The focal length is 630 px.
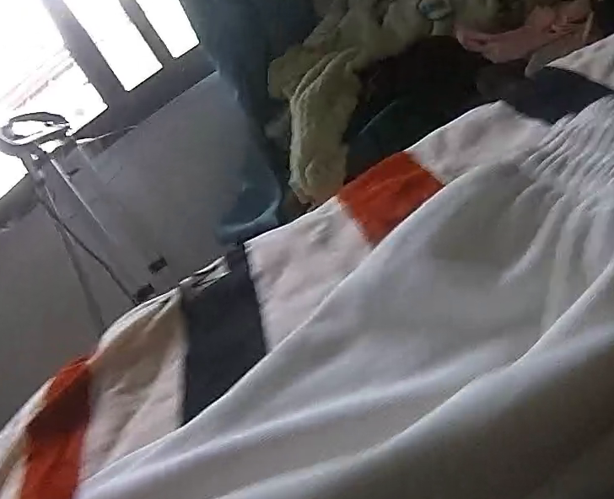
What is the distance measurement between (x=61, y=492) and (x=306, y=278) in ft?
0.922

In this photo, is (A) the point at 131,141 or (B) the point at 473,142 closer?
(B) the point at 473,142

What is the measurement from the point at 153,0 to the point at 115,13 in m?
0.122

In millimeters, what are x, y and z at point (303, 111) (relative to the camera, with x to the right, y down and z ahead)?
(-14, -302, 1361)

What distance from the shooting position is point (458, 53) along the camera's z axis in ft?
4.278

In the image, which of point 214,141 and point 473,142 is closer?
point 473,142

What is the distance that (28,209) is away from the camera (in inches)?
68.32

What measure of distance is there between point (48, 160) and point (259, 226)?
0.533m

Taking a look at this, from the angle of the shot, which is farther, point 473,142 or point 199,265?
point 199,265

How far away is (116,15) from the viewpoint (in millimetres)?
1744

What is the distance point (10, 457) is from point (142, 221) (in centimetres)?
119.3

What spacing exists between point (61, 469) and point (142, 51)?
5.025 ft

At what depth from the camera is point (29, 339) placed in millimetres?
1737

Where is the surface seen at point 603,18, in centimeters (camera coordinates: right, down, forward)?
(56.7, -49.7, 111.9)

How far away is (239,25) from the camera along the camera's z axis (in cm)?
158.1

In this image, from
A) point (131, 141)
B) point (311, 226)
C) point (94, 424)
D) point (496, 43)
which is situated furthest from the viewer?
point (131, 141)

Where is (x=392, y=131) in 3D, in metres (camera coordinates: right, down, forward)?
(0.168, -0.244, 1.275)

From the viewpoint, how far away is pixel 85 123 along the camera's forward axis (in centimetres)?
177.7

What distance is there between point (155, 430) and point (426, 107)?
992 millimetres

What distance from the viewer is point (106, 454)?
1.582ft

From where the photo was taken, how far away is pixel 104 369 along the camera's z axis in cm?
60.2

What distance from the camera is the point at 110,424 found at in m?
0.525

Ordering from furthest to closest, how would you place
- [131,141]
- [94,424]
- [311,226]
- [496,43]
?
[131,141]
[496,43]
[311,226]
[94,424]
